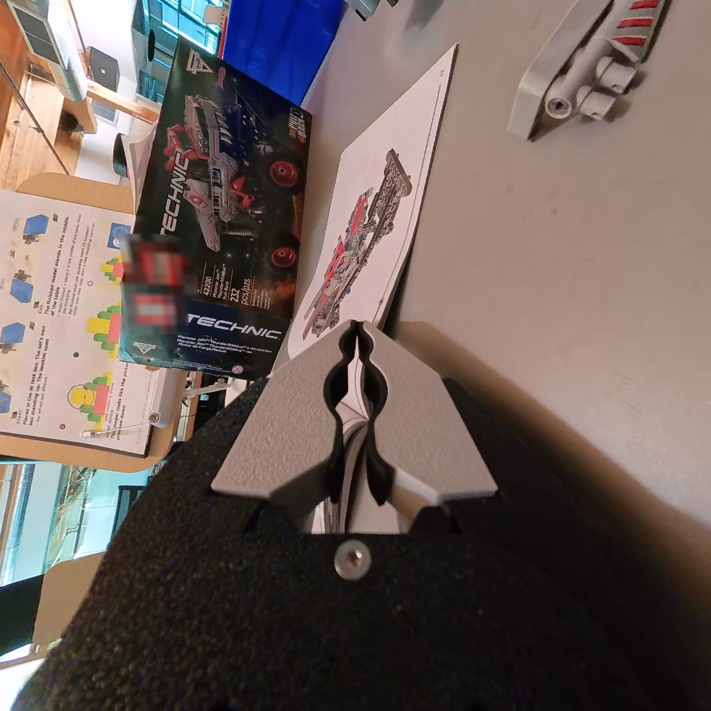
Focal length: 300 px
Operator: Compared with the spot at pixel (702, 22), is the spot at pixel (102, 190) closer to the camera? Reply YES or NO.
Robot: NO.
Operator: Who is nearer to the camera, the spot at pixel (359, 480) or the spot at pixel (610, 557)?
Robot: The spot at pixel (610, 557) is nearer the lens.
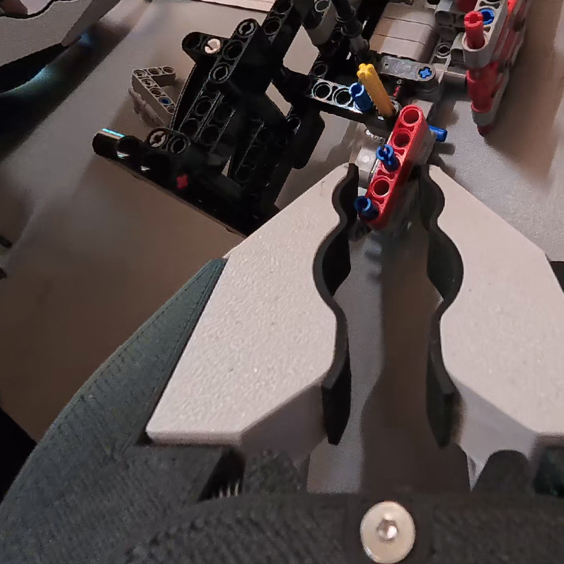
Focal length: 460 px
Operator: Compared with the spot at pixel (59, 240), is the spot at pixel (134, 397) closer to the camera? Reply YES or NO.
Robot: YES.
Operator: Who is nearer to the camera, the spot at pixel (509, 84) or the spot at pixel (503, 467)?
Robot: The spot at pixel (503, 467) is nearer the lens.
